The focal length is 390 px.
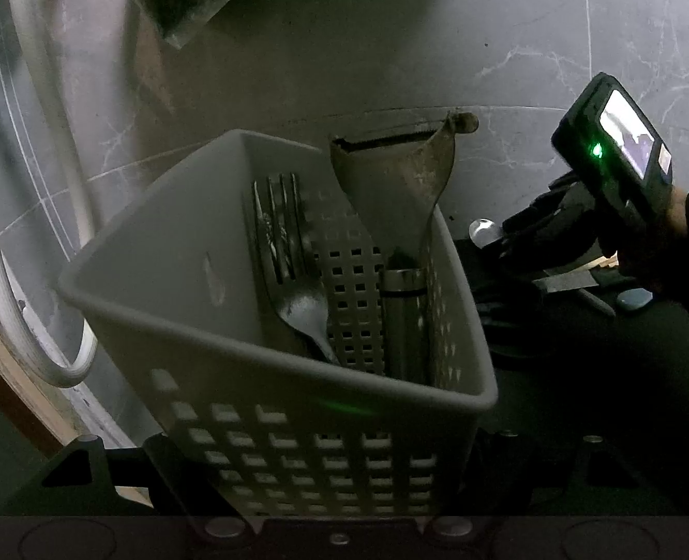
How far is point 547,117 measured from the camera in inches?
12.44

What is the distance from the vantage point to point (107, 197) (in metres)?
0.360

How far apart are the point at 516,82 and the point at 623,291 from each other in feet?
0.695

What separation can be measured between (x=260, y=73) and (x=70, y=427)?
1.511 ft

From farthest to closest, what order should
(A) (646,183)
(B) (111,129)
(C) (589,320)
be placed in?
1. (B) (111,129)
2. (C) (589,320)
3. (A) (646,183)

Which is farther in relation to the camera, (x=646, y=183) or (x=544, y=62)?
(x=544, y=62)

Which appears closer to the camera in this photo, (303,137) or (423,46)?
(423,46)

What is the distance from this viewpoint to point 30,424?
1.178 ft

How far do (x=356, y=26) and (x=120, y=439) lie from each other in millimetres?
575

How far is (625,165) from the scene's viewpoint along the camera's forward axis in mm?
159

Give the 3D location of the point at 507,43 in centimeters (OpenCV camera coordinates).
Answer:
(14.5, -21.6, 28.0)

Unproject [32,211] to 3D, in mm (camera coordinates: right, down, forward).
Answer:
(-359, -91, 339)

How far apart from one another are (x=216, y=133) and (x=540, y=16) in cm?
32.1

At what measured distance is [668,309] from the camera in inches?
10.15

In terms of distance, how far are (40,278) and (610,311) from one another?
57.8 centimetres

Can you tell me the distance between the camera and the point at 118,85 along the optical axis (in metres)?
0.295

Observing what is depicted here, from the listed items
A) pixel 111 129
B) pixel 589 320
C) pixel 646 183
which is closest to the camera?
pixel 646 183

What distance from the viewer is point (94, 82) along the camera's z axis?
289mm

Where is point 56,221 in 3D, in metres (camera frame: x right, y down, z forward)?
(-0.343, -0.080, 0.369)

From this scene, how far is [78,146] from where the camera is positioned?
32.4 cm

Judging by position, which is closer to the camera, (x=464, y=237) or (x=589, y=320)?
(x=589, y=320)

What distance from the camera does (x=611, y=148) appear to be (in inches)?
6.24
